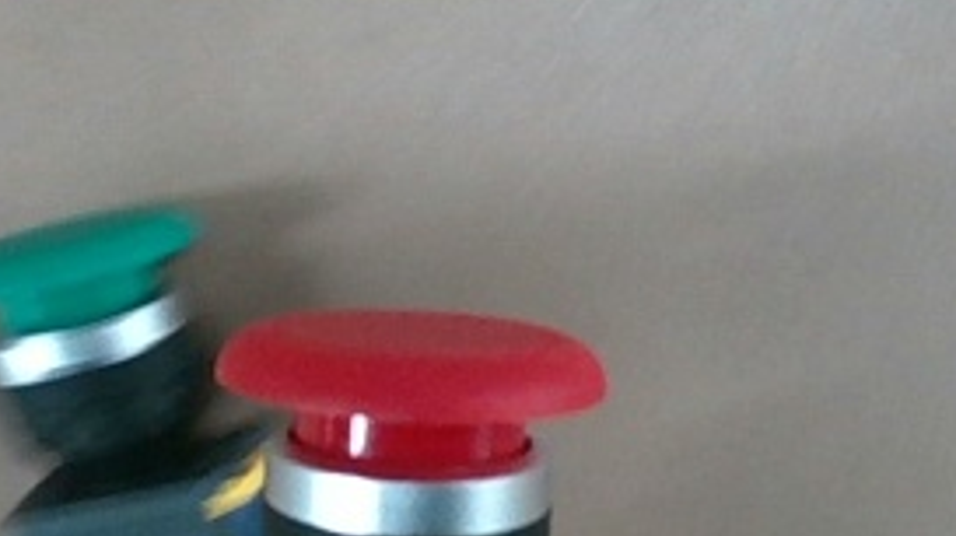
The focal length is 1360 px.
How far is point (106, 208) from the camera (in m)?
0.22
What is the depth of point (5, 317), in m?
0.20
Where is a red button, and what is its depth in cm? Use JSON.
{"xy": [404, 394], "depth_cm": 13.4}
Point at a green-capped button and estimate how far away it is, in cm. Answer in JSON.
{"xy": [75, 271], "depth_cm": 20.0}
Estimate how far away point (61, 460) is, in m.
0.21
